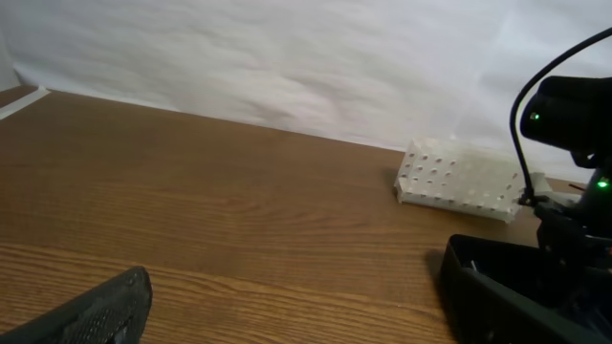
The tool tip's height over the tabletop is 176 mm.
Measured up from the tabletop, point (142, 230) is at 0 mm.
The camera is 255 mm above the tabletop.
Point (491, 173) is 70 mm above the tabletop.
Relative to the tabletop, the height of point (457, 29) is 240 mm.
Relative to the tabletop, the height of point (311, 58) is 150 mm.
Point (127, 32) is 140 mm above the tabletop.
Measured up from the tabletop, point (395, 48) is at 191 mm.
